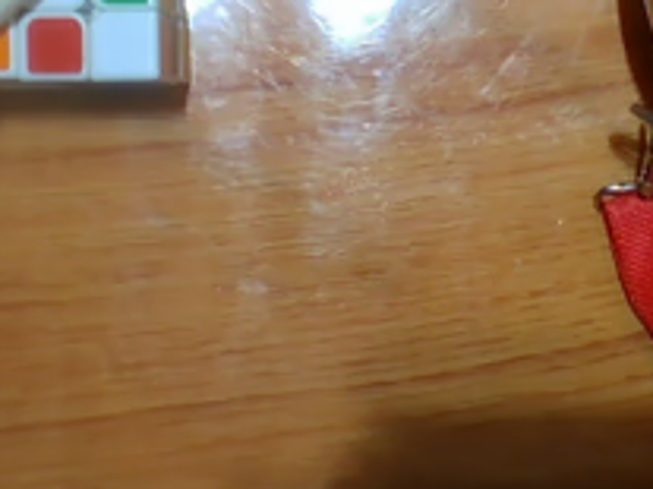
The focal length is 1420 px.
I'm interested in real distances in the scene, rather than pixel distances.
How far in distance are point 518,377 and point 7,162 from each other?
0.165m

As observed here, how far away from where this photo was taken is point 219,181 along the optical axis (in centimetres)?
42.5

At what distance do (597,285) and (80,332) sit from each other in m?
0.155

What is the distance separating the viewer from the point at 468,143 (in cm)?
42.2

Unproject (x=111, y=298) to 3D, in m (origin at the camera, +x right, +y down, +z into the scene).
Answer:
(-0.064, 0.016, 0.429)

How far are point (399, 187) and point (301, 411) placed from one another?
73 mm

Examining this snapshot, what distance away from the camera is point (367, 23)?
420mm

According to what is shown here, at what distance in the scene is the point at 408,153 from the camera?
1.387 feet

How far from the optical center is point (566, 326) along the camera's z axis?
425 millimetres

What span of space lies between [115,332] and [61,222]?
37mm

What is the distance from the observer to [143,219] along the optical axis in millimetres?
427

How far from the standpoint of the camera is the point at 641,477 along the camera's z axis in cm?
42.8

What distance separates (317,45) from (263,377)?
3.94 inches

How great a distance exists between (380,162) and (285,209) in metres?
0.032

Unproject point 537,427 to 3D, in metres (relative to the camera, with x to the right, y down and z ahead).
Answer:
(0.063, 0.055, 0.428)

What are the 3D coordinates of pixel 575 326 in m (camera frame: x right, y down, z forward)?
(0.074, 0.024, 0.425)

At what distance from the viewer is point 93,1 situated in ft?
1.204

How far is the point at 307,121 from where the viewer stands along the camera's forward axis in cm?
42.3
